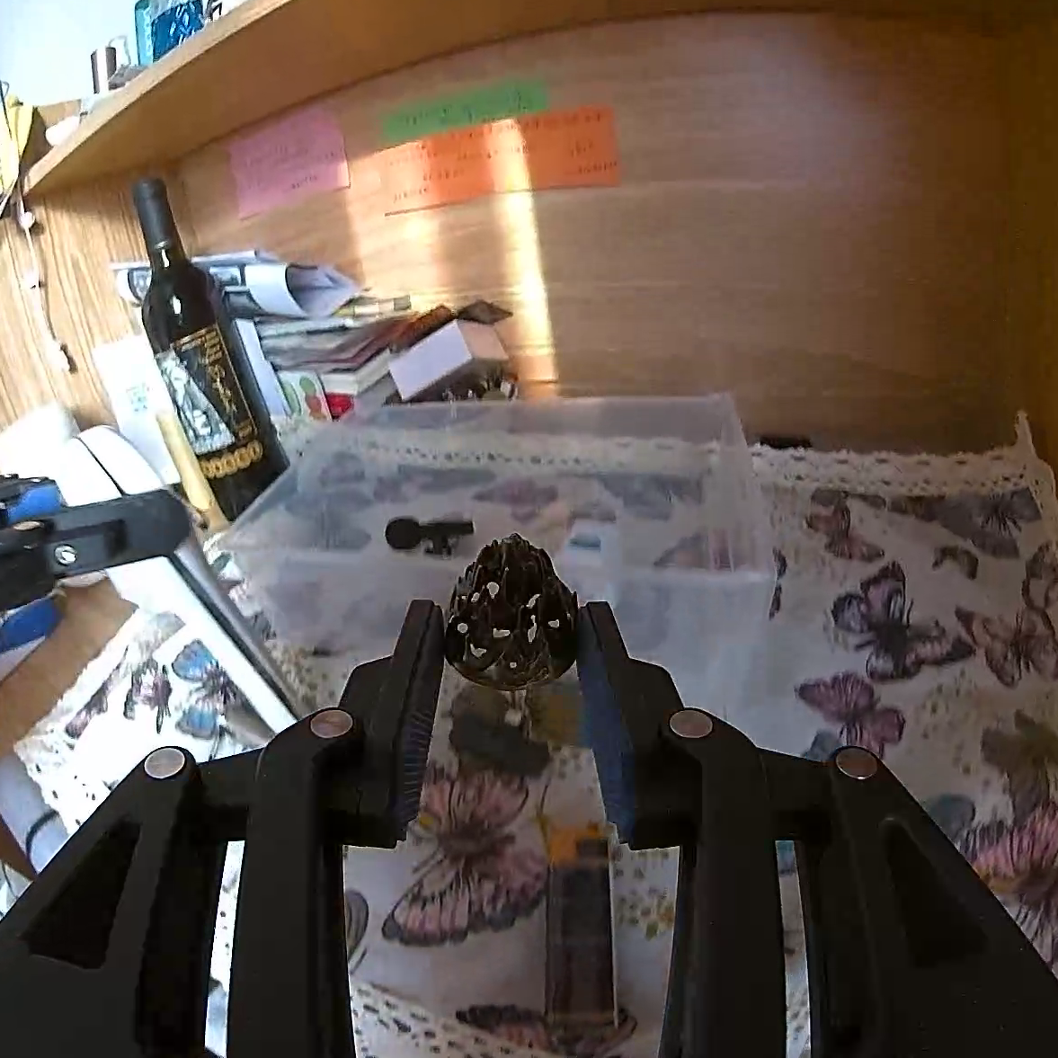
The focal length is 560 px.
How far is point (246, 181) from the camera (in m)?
0.459
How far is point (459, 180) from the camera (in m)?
0.402
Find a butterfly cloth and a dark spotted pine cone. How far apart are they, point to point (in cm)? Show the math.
Butterfly cloth: pixel (969, 654), depth ~ 19.1 cm
Dark spotted pine cone: pixel (510, 618), depth ~ 11.1 cm
Difference in the image plane ~ 23.2 cm
Depth difference = 19.1 - 11.1 = 8.0 cm
Straight-line distance = sqrt(difference in the image plane**2 + depth difference**2) = sqrt(23.2**2 + 8.0**2) = 24.5 cm
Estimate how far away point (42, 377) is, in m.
0.368
